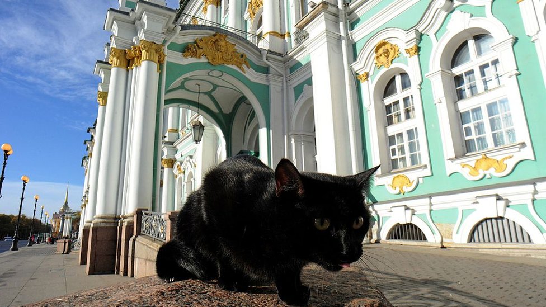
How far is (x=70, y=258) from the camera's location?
13477 millimetres

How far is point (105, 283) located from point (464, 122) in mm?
8722

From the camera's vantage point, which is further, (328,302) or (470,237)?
(470,237)

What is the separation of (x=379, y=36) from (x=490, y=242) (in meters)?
5.90

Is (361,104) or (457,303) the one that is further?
(361,104)

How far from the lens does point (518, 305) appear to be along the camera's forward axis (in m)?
2.68

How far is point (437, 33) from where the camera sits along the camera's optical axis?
8.02 meters

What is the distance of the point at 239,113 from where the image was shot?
14.4 meters

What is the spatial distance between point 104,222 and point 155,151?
231cm

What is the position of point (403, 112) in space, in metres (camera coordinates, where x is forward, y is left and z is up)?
(8.96, -3.49, 1.11)

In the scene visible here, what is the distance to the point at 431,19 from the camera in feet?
26.5

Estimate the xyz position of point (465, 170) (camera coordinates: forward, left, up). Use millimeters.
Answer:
(7074, -4065, -354)

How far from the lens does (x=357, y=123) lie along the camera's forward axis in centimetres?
971

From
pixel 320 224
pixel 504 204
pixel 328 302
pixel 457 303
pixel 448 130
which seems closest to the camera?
pixel 320 224

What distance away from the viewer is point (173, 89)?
40.7 ft

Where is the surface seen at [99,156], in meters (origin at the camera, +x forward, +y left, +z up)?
(11.78, 6.08, -0.10)

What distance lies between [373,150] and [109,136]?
24.6ft

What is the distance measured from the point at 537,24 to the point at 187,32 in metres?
8.96

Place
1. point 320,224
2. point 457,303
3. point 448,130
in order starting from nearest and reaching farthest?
point 320,224, point 457,303, point 448,130

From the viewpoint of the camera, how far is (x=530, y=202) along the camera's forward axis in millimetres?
6016

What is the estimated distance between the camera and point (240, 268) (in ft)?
4.80

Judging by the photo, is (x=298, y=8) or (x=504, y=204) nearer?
(x=504, y=204)

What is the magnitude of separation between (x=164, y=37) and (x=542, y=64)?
9.05 m
